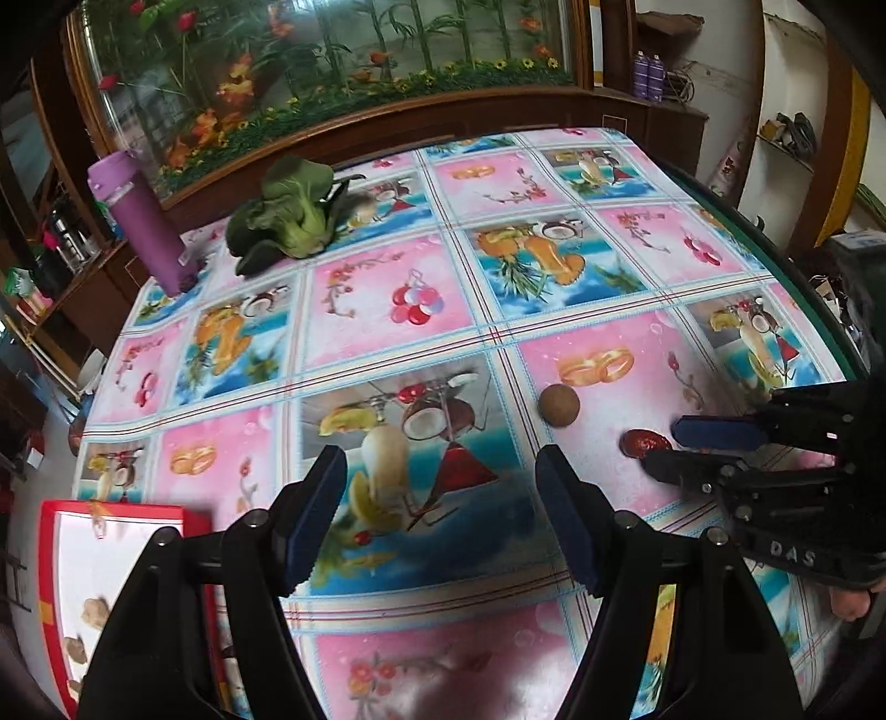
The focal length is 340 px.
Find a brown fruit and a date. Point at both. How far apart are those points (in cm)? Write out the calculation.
Brown fruit: pixel (559, 405), depth ≈ 16.2 cm
Date: pixel (644, 442), depth ≈ 15.2 cm
Offset in the image plane ≈ 5.2 cm
Depth offset = 16.2 − 15.2 = 1.0 cm
Distance = √(offset in the image plane² + depth offset²) = √(5.2² + 1.0²) = 5.3 cm
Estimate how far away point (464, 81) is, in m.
0.845
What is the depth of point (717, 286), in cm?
21.3
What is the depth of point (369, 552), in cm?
14.7
